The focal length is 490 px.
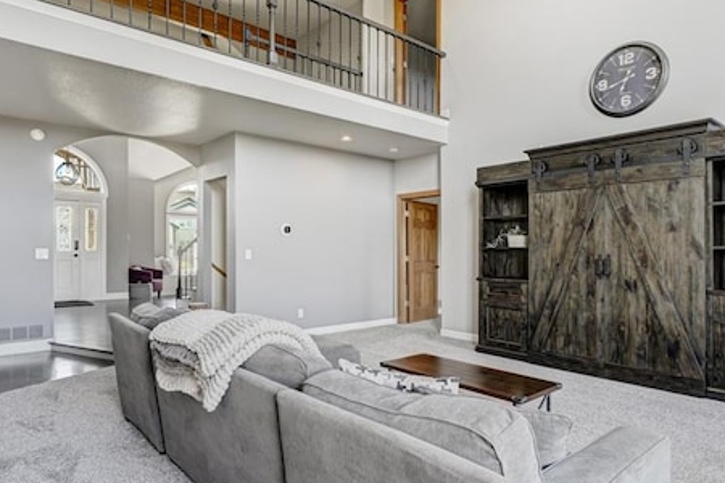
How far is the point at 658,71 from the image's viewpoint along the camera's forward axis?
450 cm

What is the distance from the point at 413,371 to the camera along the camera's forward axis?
3.28 m

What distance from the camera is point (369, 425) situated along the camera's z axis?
1243 millimetres

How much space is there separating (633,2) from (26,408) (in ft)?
20.3

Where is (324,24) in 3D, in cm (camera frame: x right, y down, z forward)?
(-63, -361, 811)

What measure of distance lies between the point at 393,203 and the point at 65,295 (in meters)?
6.95

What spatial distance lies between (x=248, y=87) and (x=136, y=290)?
568 cm

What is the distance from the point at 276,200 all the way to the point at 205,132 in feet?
3.80

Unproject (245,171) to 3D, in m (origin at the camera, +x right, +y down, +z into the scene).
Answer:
(-1.40, -0.84, 5.84)

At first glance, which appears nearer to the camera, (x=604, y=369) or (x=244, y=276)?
(x=604, y=369)

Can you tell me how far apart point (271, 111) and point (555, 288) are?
10.9 ft

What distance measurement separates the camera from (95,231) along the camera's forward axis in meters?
9.96

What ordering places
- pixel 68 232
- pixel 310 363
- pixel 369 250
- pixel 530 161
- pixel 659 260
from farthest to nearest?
pixel 68 232, pixel 369 250, pixel 530 161, pixel 659 260, pixel 310 363

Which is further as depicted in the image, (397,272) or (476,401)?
(397,272)

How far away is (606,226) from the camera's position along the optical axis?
14.5 ft

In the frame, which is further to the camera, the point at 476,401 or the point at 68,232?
the point at 68,232

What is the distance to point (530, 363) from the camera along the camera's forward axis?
491cm

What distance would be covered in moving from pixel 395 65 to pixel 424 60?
2.91 ft

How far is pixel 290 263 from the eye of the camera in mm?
6246

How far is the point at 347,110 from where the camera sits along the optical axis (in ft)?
17.1

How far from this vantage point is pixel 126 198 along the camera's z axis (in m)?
10.2

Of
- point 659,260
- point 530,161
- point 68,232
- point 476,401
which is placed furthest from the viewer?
point 68,232

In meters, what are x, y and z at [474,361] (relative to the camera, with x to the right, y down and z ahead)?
(1.16, 1.24, 5.03)
